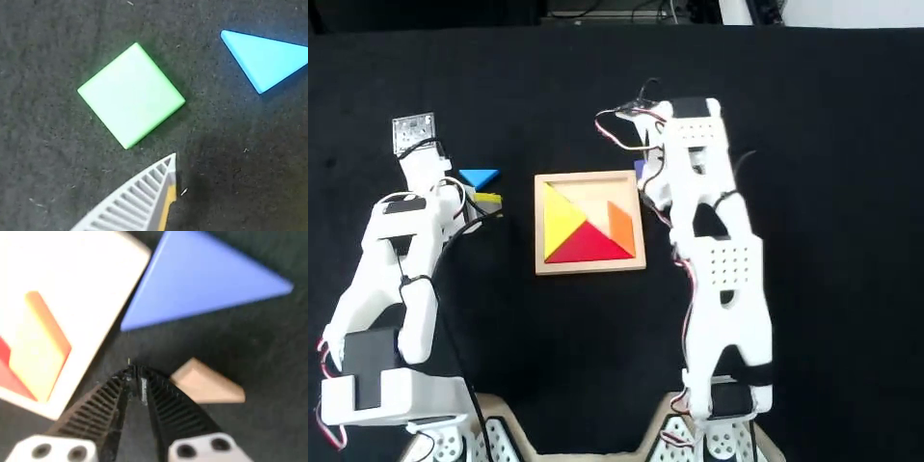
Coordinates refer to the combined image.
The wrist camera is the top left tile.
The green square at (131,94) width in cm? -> 3.5 centimeters
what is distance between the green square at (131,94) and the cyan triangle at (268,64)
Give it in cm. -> 6.4 centimeters
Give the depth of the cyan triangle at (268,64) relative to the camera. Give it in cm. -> 13.3 centimeters
